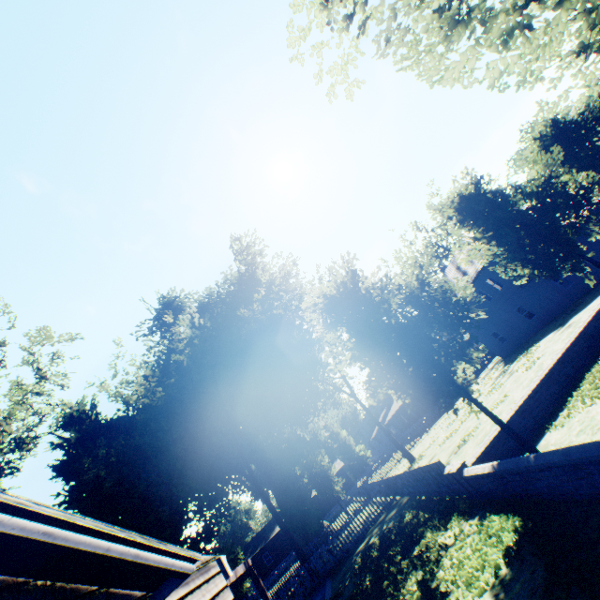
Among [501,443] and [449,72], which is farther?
[501,443]

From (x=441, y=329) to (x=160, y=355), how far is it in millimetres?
44411

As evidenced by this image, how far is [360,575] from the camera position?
12.2m

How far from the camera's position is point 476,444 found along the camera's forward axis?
1365 centimetres

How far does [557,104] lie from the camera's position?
10.1ft

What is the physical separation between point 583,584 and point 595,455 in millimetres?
1650

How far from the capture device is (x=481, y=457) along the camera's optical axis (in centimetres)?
893

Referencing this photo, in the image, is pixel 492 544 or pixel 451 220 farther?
pixel 451 220

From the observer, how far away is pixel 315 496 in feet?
167

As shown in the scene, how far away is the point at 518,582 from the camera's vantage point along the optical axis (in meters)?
4.92

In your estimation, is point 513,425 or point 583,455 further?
point 513,425

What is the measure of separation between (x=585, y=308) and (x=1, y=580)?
2495 cm

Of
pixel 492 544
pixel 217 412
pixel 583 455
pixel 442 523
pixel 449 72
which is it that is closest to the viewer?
pixel 449 72

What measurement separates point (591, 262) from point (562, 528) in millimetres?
9108

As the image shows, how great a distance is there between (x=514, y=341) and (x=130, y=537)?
35.9 metres

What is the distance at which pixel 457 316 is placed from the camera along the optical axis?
8141 millimetres

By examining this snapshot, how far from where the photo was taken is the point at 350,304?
9547 mm

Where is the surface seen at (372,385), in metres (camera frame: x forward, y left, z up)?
(9.37, -2.27, -2.68)

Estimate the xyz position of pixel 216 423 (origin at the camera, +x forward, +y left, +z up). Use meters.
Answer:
(24.94, 6.97, -10.25)

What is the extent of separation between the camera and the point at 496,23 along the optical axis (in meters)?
2.42

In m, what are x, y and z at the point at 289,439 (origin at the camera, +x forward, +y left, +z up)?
(67.69, 2.43, -31.41)

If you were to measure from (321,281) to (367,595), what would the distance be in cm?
2182

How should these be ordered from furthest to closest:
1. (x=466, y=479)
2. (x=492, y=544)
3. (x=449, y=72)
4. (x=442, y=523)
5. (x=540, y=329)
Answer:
(x=540, y=329) > (x=442, y=523) > (x=466, y=479) > (x=492, y=544) > (x=449, y=72)
